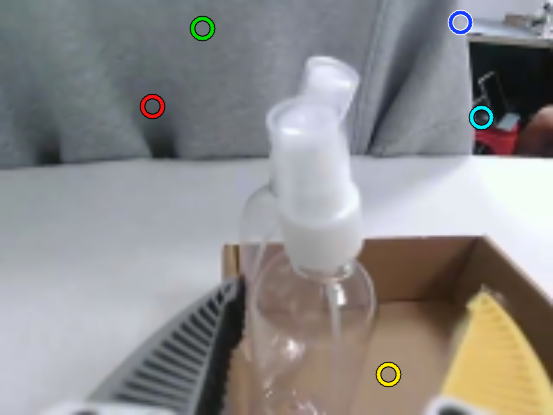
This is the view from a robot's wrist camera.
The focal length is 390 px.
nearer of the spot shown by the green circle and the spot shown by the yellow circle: the spot shown by the yellow circle
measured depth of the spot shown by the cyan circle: 1485 mm
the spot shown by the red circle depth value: 338 mm
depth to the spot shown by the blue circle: 337 mm
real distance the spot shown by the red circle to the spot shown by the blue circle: 276 mm
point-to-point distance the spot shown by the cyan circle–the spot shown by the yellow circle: 1522 mm
